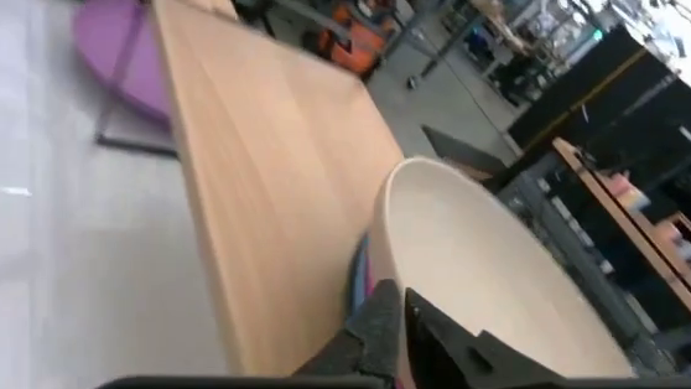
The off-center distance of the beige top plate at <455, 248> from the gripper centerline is 48 mm to the right.
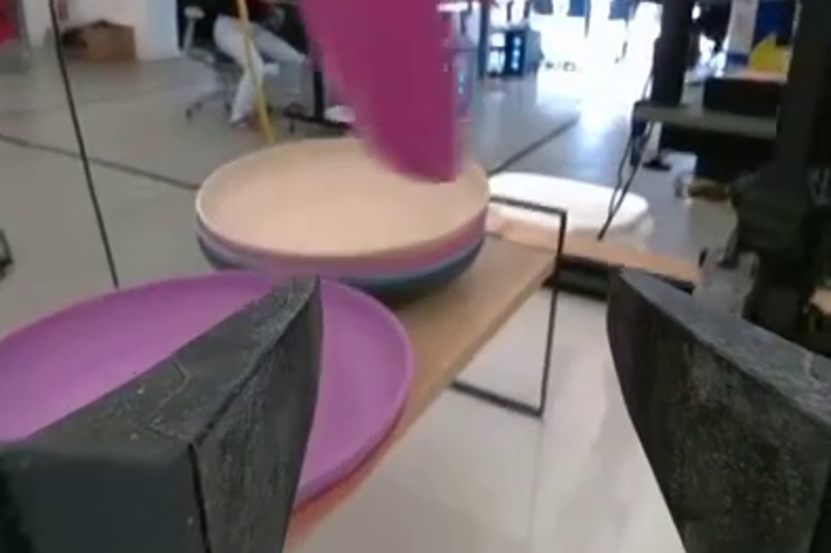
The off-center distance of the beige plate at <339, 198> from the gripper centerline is 65 mm to the left.
